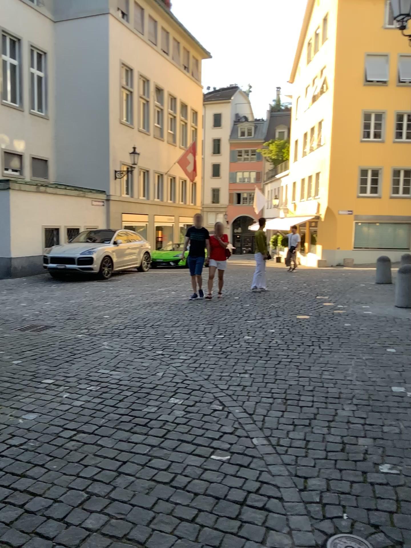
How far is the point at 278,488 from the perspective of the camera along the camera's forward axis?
229cm

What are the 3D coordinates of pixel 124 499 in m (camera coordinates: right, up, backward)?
(-0.38, -1.09, -2.14)

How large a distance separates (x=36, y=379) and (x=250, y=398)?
183 centimetres

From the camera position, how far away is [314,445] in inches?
108

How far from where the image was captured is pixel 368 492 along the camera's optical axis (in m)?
2.23

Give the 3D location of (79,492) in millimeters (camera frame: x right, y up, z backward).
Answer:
(-604, -1080, -2186)

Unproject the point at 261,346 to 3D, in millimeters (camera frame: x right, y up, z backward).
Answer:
(619, -864, -4977)

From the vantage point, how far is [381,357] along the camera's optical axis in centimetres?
445

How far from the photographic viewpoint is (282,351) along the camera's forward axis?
479cm

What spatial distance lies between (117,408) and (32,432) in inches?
24.4

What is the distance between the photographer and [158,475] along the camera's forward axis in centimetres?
236

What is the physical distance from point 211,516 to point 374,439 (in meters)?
1.25

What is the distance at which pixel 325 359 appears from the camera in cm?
445

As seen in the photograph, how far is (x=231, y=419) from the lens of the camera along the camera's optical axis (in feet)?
10.2

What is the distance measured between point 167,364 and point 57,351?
1251 millimetres

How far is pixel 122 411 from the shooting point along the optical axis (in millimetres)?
3215
